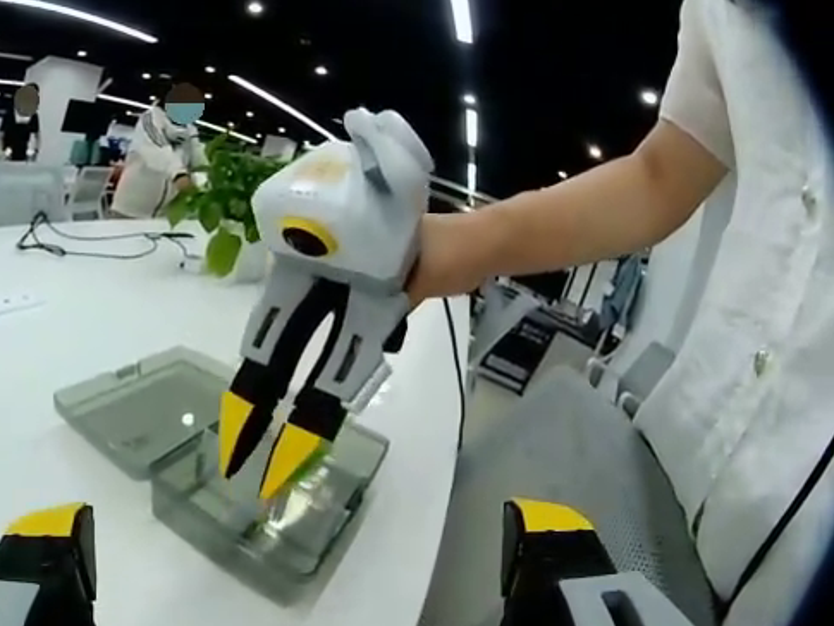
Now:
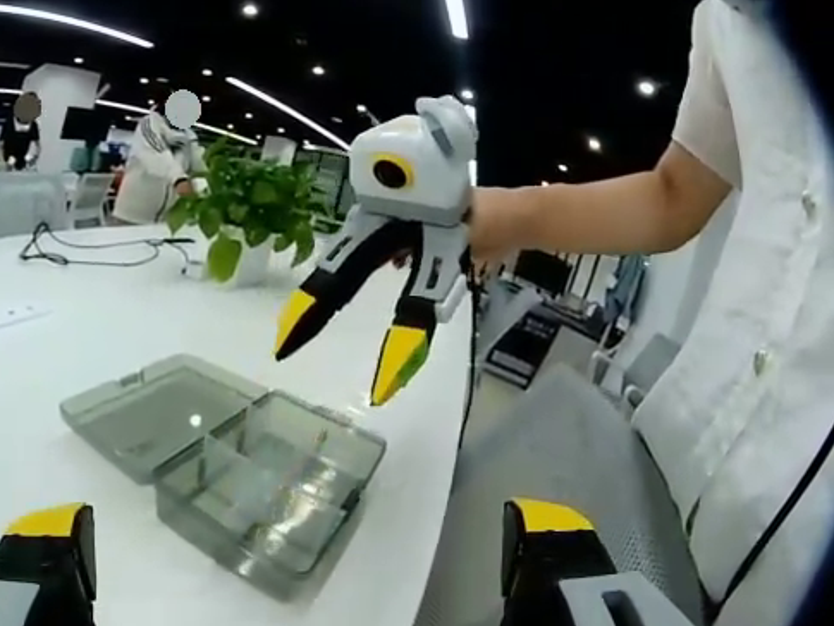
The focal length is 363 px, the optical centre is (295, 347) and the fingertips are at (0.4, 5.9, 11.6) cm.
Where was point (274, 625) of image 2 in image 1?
out of view
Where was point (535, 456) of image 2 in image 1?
[532, 461]
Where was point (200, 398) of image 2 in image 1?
[197, 392]
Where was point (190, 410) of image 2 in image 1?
[183, 408]
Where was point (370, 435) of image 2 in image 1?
[372, 434]
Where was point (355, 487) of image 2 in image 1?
[358, 486]
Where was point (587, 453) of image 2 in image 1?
[583, 457]
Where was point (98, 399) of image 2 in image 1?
[94, 391]
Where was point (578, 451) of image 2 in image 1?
[574, 455]
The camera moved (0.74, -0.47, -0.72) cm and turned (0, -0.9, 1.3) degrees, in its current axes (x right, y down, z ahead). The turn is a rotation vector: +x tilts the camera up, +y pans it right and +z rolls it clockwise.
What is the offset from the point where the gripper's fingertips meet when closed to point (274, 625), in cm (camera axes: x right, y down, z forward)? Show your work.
Same point in image 1: out of view, so can't triangulate
Estimated depth ~ 17.2 cm
Right of the camera ~ -1.3 cm
Down from the camera ~ 16.8 cm
Offset = (right, down, depth) - fingertips = (-1.3, 16.8, 17.2) - (0.4, 5.9, 11.6) = (-1.7, 10.9, 5.6) cm
Between the fingers? no
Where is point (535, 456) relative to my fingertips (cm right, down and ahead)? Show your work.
Same point in image 1: (532, 461)
Lens distortion: too large to triangulate
Estimated depth ~ 27.0 cm
Right of the camera ~ 22.1 cm
Down from the camera ~ 10.0 cm
Offset = (right, down, depth) - fingertips = (22.1, 10.0, 27.0) - (0.4, 5.9, 11.6) = (21.7, 4.1, 15.4) cm
Between the fingers? no
